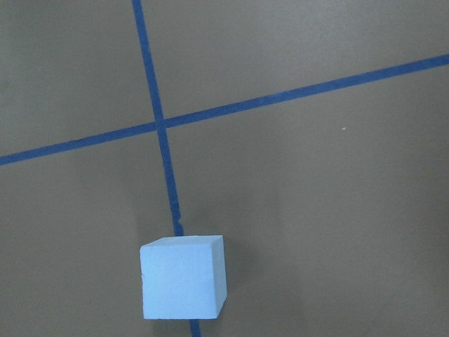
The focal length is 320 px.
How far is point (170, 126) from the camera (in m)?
0.341
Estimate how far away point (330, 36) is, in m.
0.319
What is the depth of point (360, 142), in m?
0.309
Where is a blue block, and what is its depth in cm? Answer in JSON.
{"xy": [183, 267], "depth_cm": 26.4}
